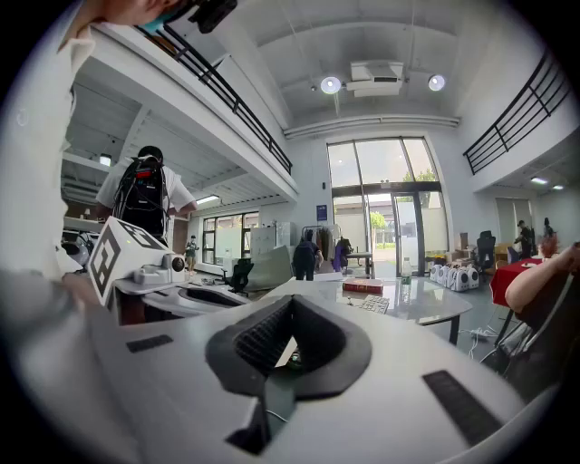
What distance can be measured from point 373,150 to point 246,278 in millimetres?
5205

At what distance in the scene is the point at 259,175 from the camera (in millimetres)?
2564

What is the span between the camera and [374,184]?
355.8 cm

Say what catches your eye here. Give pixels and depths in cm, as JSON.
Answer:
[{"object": "keyboard", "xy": [373, 304], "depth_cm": 58.5}]

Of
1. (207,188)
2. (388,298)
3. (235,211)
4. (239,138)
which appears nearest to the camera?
(388,298)

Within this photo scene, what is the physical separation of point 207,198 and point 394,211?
5.103 m

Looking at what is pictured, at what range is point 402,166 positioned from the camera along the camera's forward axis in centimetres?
325.6

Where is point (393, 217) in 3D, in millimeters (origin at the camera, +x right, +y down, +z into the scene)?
(2869, -266, 3349)

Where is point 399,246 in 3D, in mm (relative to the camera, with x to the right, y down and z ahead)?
(2933, 536, 3179)

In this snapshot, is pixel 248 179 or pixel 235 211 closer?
pixel 248 179

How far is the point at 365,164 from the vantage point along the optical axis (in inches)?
144.92

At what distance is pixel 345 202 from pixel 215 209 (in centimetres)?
489.5

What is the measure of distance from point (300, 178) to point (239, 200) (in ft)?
7.259

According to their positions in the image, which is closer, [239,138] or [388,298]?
[388,298]

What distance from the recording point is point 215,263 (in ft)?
16.236

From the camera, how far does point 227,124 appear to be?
1.626 m

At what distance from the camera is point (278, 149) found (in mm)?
3443

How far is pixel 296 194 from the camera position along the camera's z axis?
158.67 inches
